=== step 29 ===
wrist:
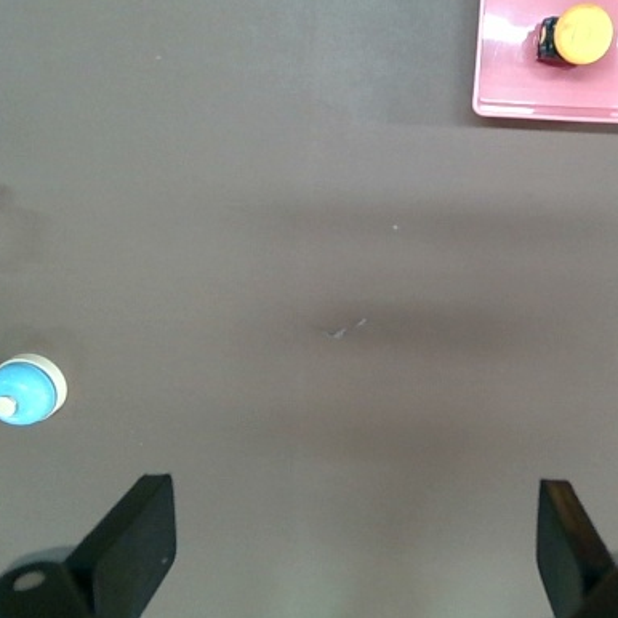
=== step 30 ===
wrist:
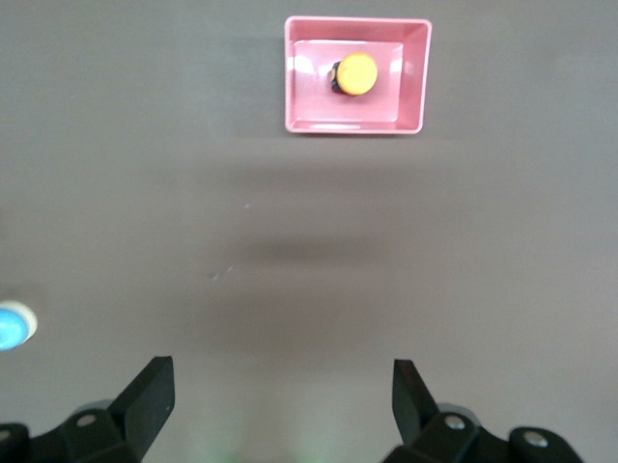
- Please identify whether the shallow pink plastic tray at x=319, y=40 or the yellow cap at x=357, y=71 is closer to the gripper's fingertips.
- the yellow cap
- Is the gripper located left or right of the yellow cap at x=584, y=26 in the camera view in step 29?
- left
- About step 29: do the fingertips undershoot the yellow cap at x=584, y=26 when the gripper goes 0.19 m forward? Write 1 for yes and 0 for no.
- 1
